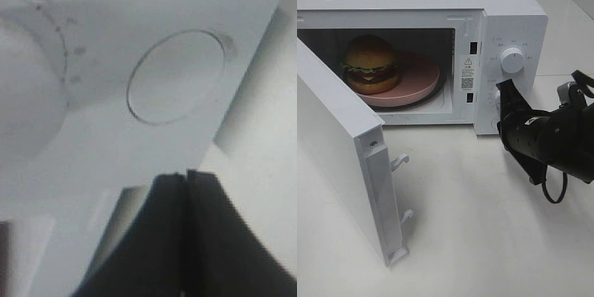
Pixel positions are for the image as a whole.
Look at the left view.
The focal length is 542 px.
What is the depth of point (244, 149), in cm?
20.1
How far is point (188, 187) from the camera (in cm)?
10.7
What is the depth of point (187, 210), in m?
0.10
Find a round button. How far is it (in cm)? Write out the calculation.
Pixel: (175, 76)
Opposite edges: (135, 117), (216, 37)
Size in pixels = sqrt((216 - 135)^2 + (117 - 37)^2) = 114 px
Real size: about 3.4 cm
Distance from the camera = focal length * real size / size in pixels = 542 * 3.4 / 114 = 16.2 cm
